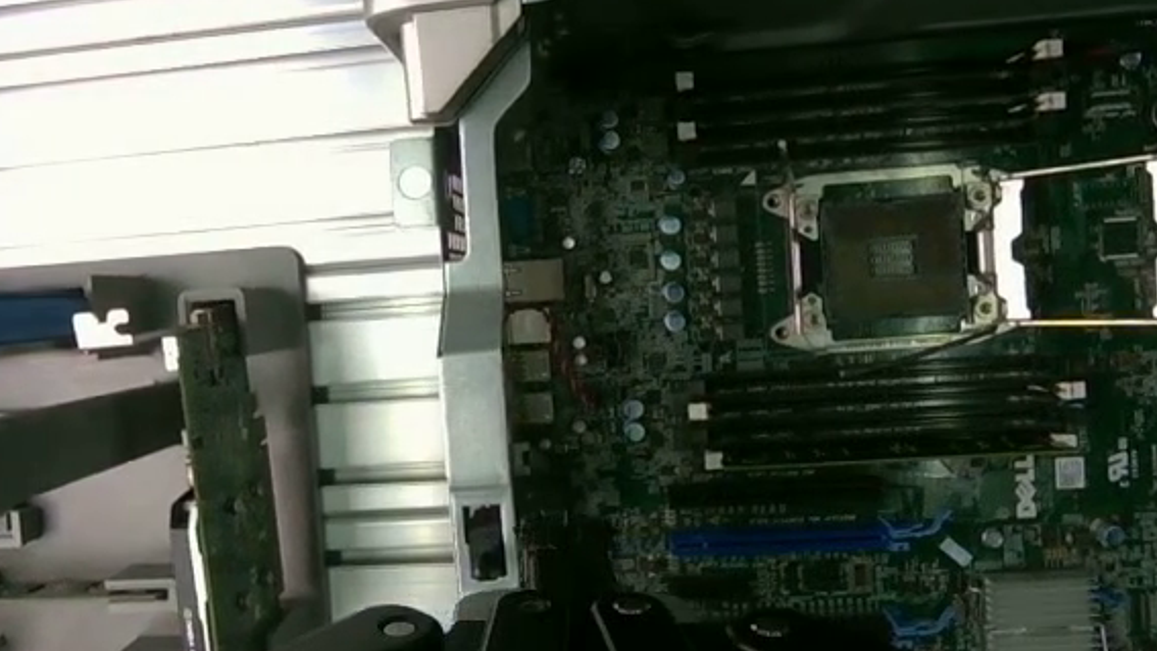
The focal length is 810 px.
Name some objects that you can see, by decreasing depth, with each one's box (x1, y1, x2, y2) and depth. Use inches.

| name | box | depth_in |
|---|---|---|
| blue plastic part | [669, 512, 951, 559] | 13.3 |
| blue plastic part | [882, 606, 957, 643] | 13.3 |

